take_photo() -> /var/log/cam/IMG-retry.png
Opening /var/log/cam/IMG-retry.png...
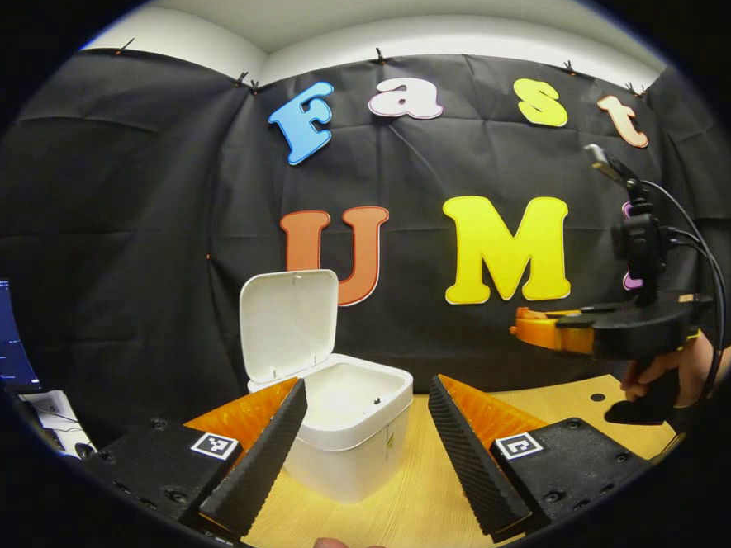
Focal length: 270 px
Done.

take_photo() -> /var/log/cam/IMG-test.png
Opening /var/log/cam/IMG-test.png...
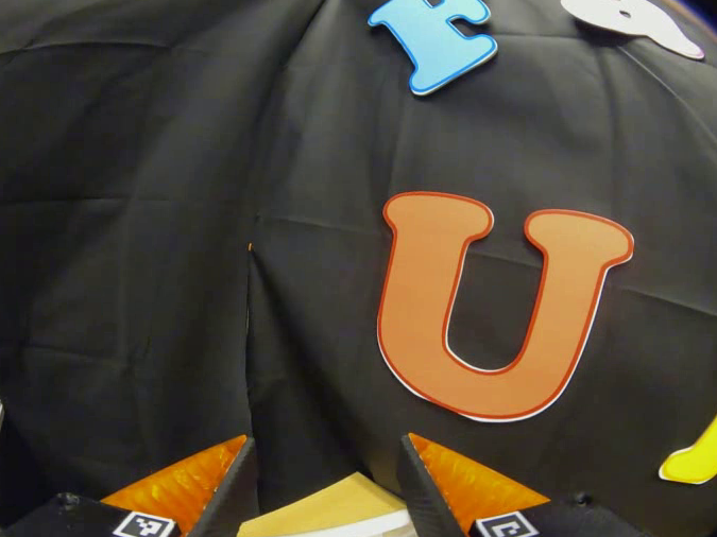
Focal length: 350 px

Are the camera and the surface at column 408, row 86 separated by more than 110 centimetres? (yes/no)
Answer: no
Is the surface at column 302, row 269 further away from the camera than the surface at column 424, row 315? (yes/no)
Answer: yes
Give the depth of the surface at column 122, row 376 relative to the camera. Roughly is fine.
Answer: 52 centimetres
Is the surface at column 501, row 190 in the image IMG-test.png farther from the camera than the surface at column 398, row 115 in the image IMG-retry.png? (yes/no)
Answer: no
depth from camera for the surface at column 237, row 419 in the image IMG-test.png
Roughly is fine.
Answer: 65 centimetres
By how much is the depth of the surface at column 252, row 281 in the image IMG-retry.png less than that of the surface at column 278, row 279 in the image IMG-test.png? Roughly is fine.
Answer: 25 centimetres
